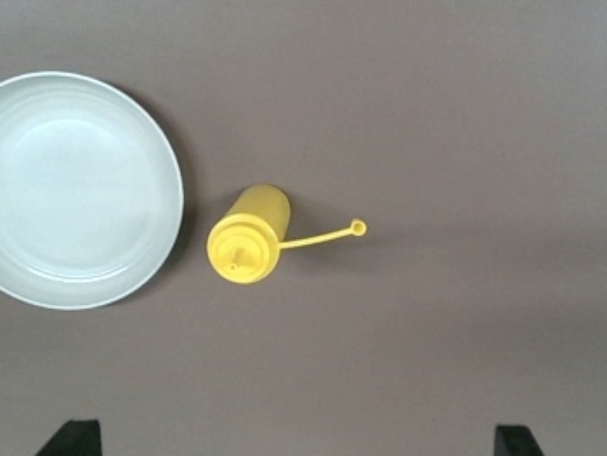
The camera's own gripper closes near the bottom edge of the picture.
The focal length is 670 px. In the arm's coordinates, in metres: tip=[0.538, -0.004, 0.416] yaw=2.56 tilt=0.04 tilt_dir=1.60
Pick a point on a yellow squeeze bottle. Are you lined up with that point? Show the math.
Yellow squeeze bottle: pixel (245, 241)
Spot straight below the gripper: (318, 193)
Gap right in the picture ≈ -0.046 m
Gap up in the picture ≈ -0.009 m
Picture right, in the arm's axes = (cos(yaw), sin(yaw)) = (cos(2.56), sin(2.56)) = (-0.836, 0.549)
Picture up, in the arm's axes = (-sin(yaw), cos(yaw)) = (-0.549, -0.836)
Move = gap right × picture right + gap up × picture up = -0.046 × (-0.836, 0.549) + (-0.009) × (-0.549, -0.836) = (0.043, -0.018) m
Target = tip + move = (0.538, -0.004) + (0.043, -0.018) = (0.581, -0.022) m
Distance to move = √(0.043² + (-0.018)²) = 0.047 m
Lined up (within 0.02 m)? 0.047 ≥ 0.02, so no
